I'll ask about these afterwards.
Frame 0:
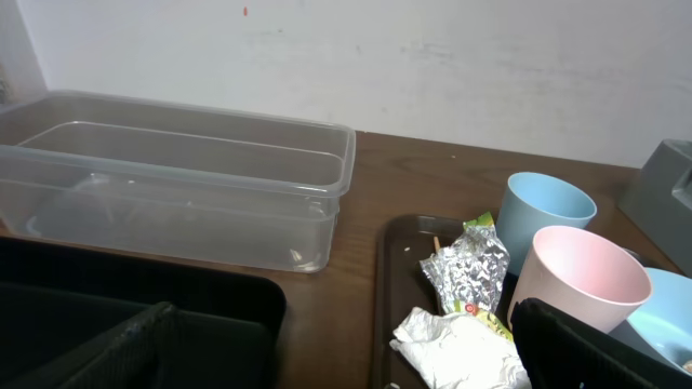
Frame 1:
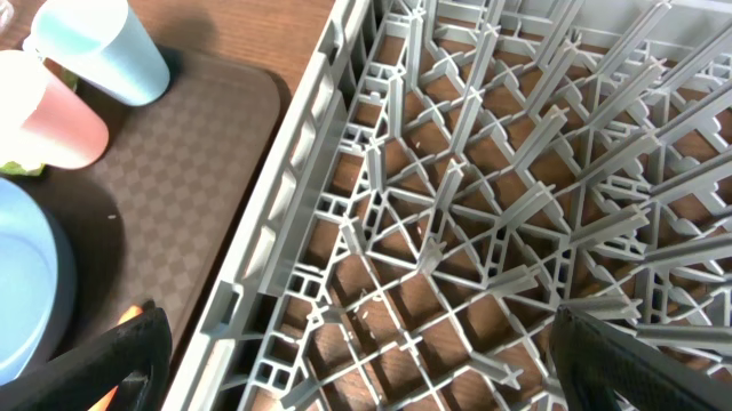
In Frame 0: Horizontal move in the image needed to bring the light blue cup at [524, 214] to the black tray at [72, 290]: left.
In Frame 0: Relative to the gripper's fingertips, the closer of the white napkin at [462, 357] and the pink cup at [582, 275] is the white napkin.
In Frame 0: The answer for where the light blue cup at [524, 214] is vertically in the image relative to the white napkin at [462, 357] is up.
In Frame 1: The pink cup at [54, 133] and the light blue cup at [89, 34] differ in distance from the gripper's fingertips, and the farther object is the light blue cup.
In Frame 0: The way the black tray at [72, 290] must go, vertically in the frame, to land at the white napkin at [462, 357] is down.
